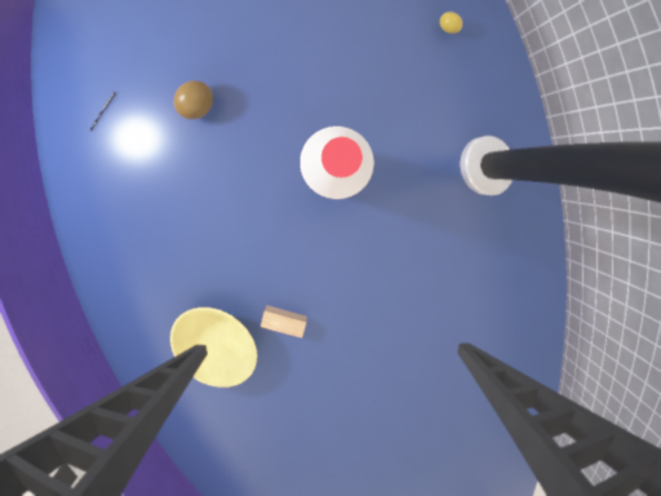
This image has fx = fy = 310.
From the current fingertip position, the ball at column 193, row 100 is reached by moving 0.181 m to the left, 0.184 m up and 0.281 m forward.
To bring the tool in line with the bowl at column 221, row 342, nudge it left.
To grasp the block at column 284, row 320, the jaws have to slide left.
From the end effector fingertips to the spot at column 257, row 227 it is 0.360 m.
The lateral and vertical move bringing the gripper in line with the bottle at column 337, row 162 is 0.004 m to the right and 0.077 m up.
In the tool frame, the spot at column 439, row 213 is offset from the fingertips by 0.160 m to the right, 0.027 m up and 0.352 m forward.
